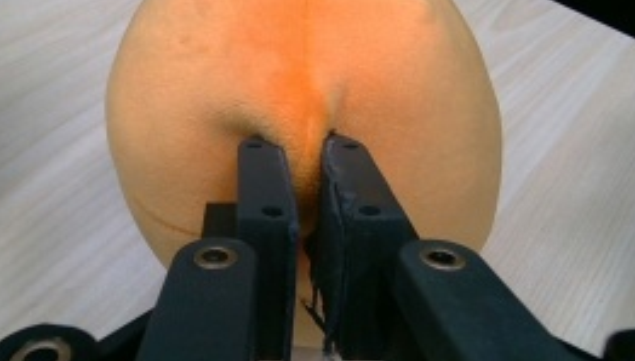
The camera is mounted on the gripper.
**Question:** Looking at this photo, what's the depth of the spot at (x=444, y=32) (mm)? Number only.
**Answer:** 115

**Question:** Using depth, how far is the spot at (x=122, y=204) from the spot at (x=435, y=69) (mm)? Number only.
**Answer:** 157

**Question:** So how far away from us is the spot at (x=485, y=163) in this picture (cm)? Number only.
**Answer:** 13.5

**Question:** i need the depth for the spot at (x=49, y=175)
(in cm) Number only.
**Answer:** 22.3

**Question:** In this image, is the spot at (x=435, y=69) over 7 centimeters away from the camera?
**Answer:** Yep

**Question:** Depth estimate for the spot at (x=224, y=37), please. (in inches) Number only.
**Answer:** 4.0

